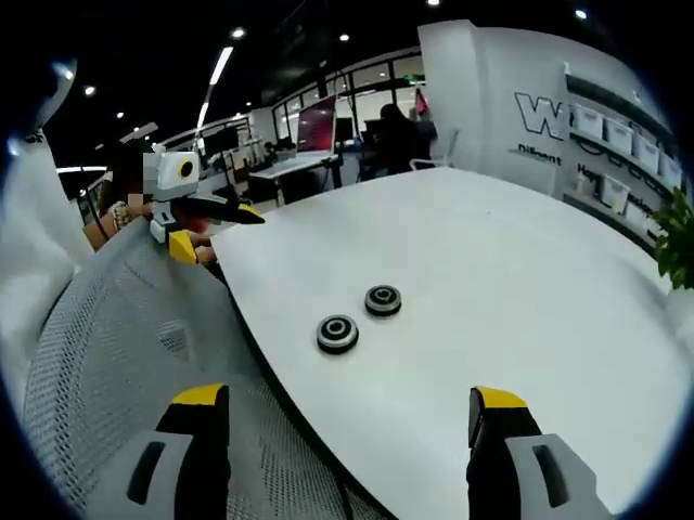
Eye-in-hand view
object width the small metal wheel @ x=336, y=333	4.1 centimetres
